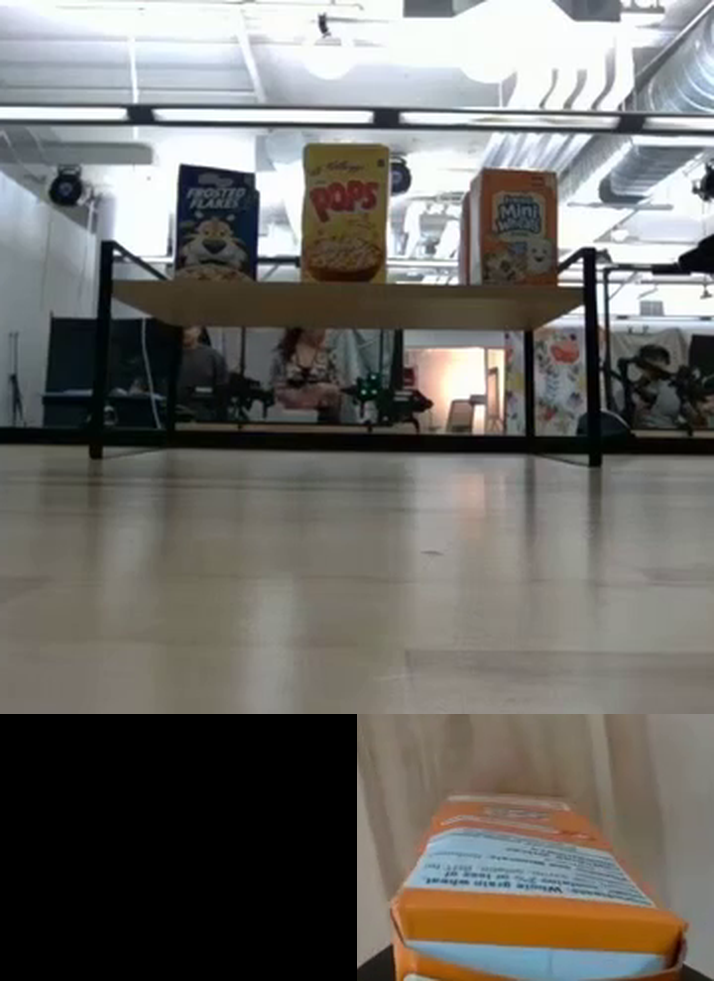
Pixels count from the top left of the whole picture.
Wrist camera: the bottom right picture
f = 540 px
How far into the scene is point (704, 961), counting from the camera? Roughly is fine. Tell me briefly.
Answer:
Around 20 cm.
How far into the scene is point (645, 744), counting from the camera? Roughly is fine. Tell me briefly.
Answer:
Around 19 cm.
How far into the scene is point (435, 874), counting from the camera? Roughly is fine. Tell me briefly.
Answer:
Around 8 cm.
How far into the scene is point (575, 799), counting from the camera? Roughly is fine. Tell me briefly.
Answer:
Around 19 cm.
